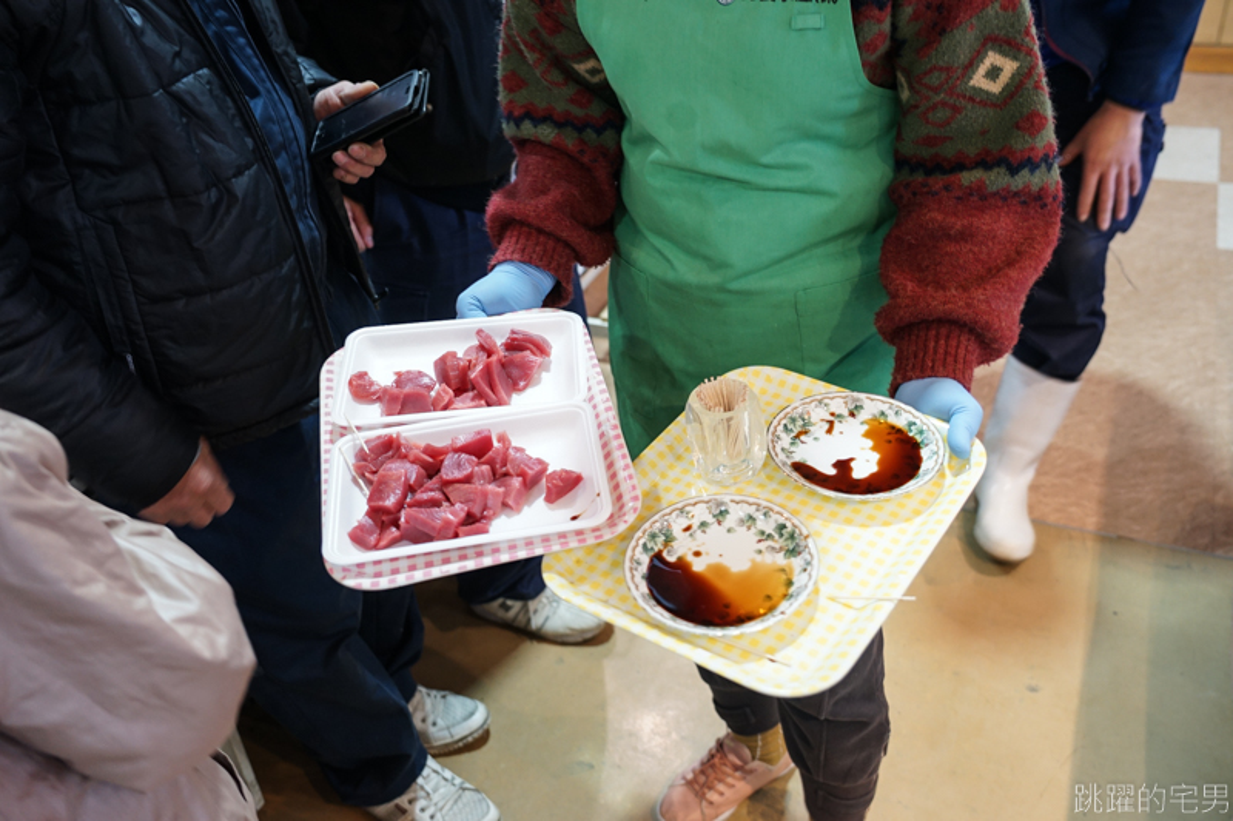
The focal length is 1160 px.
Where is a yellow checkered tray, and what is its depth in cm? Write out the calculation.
Pixel: (834, 530)
Edges: (550, 586), (945, 530)
Apparent span = sqrt((945 - 550)**2 + (586 - 530)**2) = 399 px
Real span ~ 32.1 cm
Depth = focal length * real span / apparent span = 1160 * 32.1 / 399 = 93.3 cm
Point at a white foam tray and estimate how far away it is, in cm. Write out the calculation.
Pixel: (529, 433)
Edges: (325, 510), (600, 455)
Apparent span = sqrt((600 - 325)**2 + (510 - 455)**2) = 280 px
Real span ~ 24.9 cm
Depth = focal length * real span / apparent span = 1160 * 24.9 / 280 = 103.2 cm
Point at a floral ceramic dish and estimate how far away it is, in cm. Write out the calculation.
Pixel: (722, 564)
Edges: (624, 569), (817, 561)
Apparent span = sqrt((817 - 624)**2 + (569 - 561)**2) = 193 px
Real span ~ 15.8 cm
Depth = focal length * real span / apparent span = 1160 * 15.8 / 193 = 95.0 cm
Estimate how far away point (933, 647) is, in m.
1.606
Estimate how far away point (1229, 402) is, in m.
1.997
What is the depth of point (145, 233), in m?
1.066
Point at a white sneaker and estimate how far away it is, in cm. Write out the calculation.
Pixel: (543, 618)
Edges: (472, 606), (603, 627)
Apparent span = sqrt((603 - 472)**2 + (627 - 606)**2) = 133 px
Real span ~ 19.5 cm
Depth = focal length * real span / apparent span = 1160 * 19.5 / 133 = 170.1 cm
